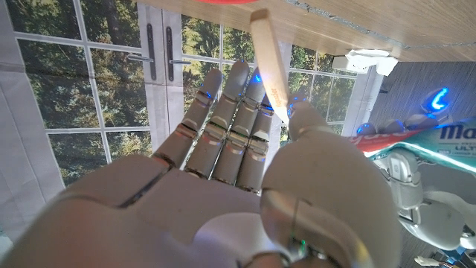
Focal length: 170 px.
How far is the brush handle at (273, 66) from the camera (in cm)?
10.6
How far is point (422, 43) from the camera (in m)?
0.386
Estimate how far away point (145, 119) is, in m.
0.491
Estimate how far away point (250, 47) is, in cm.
53.4
